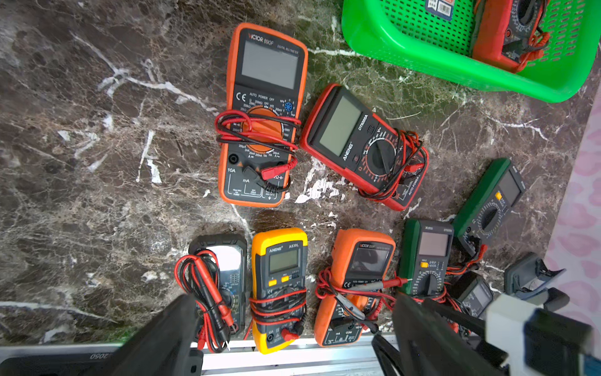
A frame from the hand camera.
The distance between the lens and the point at [326, 270] is 30 centimetres.
The camera is separated from the point at [281, 292] by 25 centimetres.
In the depth comparison of the point at [357, 213] and the point at [141, 17], the closer one is the point at [141, 17].
Along the camera's viewing axis, the orange multimeter at [265, 114] is 22 centimetres out.
The point at [83, 170] lies at roughly 21 centimetres from the camera.
Taking depth into account, the orange multimeter at [265, 114] and the point at [83, 170] are 19 centimetres apart.
The distance from the point at [357, 213] to the point at [326, 270] is 9 centimetres.
